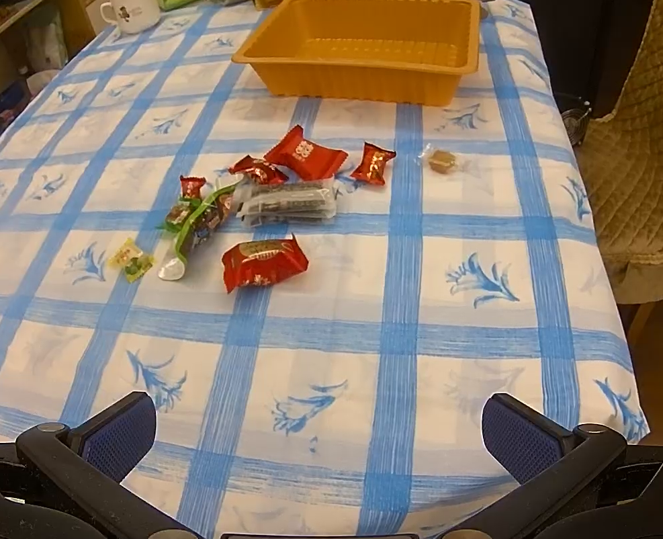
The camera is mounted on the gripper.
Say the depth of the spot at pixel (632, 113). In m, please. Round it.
0.93m.
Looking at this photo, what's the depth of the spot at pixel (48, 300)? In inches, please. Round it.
17in.
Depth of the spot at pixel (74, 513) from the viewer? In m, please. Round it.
0.06m.
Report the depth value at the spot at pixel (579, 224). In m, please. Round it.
0.42m.
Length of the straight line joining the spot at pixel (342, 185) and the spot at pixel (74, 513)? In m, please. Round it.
0.43m.
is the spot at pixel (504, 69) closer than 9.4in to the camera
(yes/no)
No.
